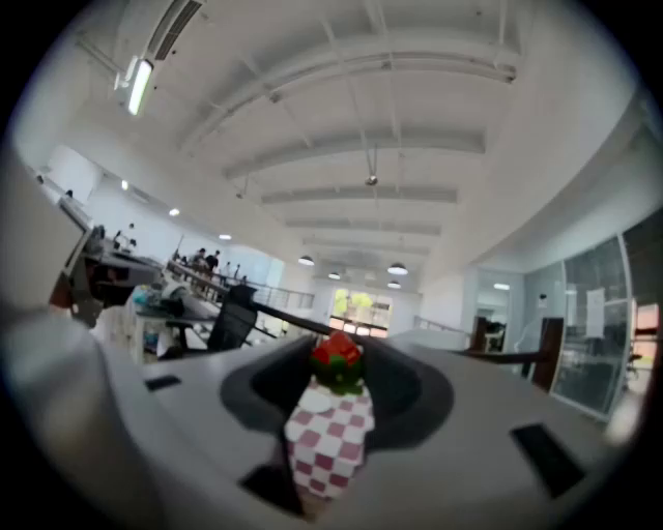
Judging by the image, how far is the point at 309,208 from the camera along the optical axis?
505.2 cm

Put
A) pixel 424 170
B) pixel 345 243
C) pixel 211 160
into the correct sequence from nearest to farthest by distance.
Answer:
1. pixel 424 170
2. pixel 211 160
3. pixel 345 243

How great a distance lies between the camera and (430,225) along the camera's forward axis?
4247 millimetres

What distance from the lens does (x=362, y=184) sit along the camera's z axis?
3.523 m

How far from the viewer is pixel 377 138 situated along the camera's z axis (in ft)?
6.988

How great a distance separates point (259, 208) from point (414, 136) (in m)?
5.173

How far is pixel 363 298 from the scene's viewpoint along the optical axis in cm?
702.9

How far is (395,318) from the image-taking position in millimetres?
6610

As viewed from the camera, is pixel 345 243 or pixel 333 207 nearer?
pixel 333 207

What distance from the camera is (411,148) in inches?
76.34

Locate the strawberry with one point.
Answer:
[338, 357]

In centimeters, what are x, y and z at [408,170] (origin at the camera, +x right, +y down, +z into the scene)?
(147.3, -185.8, 271.2)

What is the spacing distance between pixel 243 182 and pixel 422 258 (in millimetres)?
6825

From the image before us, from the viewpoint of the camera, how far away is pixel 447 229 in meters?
3.721

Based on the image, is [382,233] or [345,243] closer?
[382,233]

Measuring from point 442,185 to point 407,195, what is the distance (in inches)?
32.06

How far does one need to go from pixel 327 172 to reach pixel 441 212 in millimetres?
3070

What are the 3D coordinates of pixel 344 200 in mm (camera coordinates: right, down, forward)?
(247, -1684, 4049)
